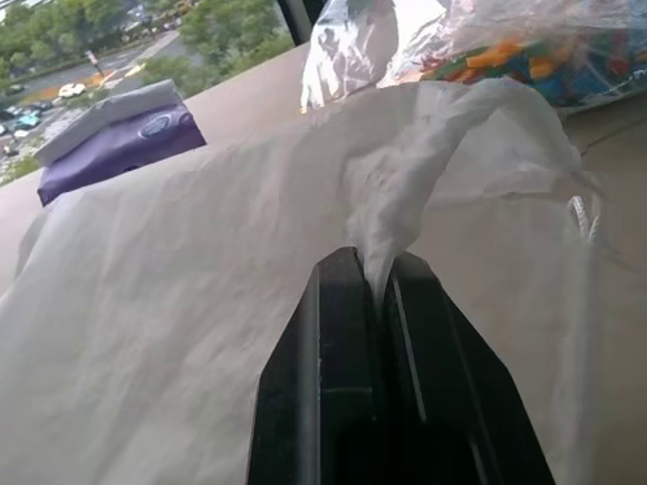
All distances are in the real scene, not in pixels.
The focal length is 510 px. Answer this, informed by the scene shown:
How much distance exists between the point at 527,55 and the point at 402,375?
252mm

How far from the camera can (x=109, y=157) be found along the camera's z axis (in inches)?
11.94

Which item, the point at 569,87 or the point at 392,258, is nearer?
the point at 392,258

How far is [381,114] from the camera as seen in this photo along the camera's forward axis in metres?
0.132

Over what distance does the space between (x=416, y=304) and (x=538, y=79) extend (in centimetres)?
24.4

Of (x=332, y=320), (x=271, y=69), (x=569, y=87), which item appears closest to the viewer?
(x=332, y=320)

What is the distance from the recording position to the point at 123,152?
0.997ft

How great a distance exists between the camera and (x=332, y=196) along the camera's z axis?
0.124 m

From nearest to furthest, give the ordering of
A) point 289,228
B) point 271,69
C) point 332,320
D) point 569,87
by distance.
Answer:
point 332,320 → point 289,228 → point 569,87 → point 271,69

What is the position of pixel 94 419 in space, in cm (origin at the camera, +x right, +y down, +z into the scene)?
(-5.5, 4.3, 12.2)

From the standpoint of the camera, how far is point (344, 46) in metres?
0.329

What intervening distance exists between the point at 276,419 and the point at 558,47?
0.871 feet

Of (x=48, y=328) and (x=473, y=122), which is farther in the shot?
(x=48, y=328)

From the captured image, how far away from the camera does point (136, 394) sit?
4.75 inches

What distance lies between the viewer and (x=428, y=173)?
8.6 centimetres

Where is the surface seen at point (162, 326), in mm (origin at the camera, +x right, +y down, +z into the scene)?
(-41, 21, 129)

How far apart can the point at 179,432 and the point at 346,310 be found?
6.3cm

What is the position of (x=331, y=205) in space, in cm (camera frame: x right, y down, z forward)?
(0.2, -0.9, 12.3)

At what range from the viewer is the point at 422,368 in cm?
6.4

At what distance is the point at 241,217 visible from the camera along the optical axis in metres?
0.136

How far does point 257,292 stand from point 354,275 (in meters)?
0.052

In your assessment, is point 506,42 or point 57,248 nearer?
point 57,248

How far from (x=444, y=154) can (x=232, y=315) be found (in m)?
0.066
